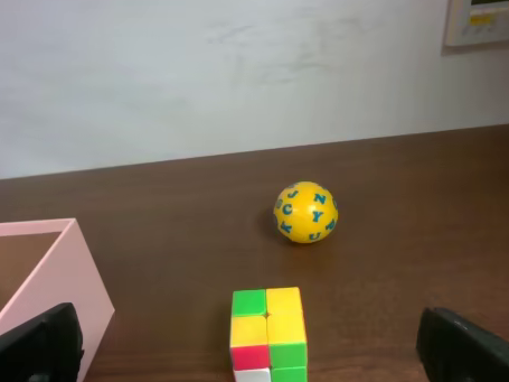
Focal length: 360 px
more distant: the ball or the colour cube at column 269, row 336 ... the ball
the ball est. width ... 63 millimetres
